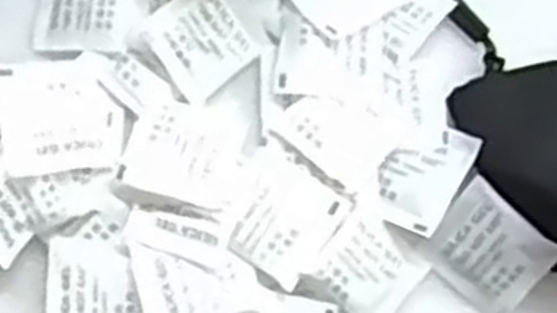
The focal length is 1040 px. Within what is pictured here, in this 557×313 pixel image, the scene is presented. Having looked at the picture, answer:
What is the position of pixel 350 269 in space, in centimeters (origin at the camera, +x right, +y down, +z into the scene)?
(2.7, 4.2, 38.9)

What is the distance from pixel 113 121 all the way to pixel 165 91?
0.024 m

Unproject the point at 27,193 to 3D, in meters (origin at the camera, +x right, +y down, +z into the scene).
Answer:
(-0.093, 0.014, 0.385)

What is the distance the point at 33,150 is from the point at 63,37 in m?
0.051

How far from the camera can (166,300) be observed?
0.382 meters

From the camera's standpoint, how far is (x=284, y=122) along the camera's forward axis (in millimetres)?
400

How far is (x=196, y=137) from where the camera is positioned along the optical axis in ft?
1.300

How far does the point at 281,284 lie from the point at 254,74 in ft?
0.285

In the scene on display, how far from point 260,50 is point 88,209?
0.092 meters

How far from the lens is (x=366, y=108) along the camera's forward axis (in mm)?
405

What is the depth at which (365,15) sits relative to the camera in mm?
415

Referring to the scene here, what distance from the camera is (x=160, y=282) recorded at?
1.263ft

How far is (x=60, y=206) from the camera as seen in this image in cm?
39.1

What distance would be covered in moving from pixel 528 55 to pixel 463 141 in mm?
53

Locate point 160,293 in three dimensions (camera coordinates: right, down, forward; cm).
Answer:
(-4.3, 5.0, 38.4)

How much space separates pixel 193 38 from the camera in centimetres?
40.7

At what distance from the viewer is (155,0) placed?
408mm

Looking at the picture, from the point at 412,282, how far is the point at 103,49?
150 mm
